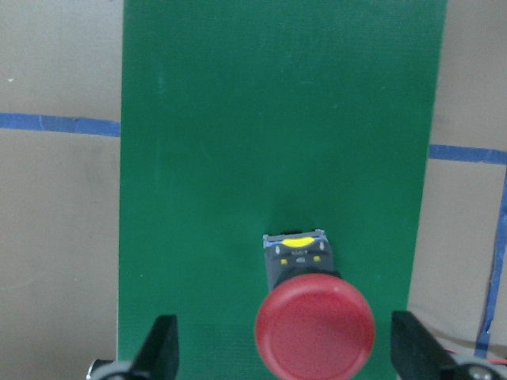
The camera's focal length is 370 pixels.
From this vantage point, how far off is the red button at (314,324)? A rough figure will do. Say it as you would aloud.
fifteen centimetres
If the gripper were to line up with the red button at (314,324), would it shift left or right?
right
